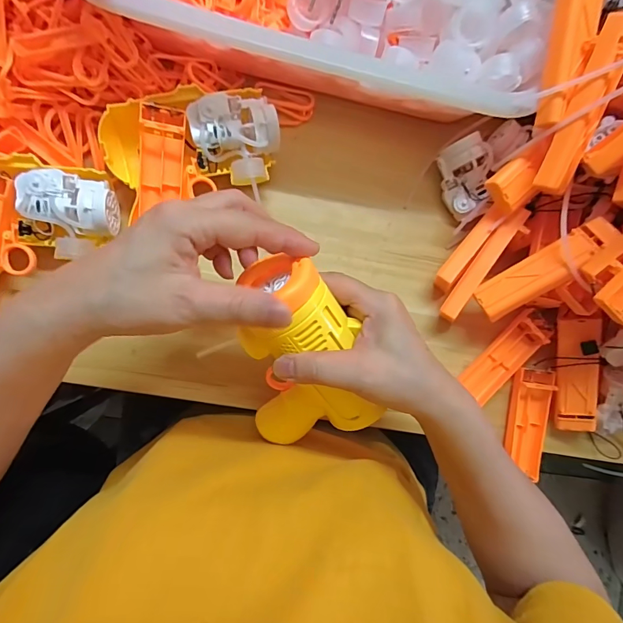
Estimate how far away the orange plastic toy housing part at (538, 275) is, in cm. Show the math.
Endpoints: (481, 308), (616, 228)
Actual size ≈ 12.8 cm
Apparent size = √((616 − 481)² + (308 − 228)²) = 157 px
Focal length ≈ 390 px
Distance = focal length × actual size ÷ apparent size = 390 × 12.8 ÷ 157 = 31.8 cm
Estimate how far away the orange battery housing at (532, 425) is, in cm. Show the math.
Endpoints: (552, 371), (532, 481)
Actual size ≈ 10.7 cm
Apparent size = √((552 − 532)² + (481 − 371)²) = 112 px
Distance = focal length × actual size ÷ apparent size = 390 × 10.7 ÷ 112 = 37.3 cm
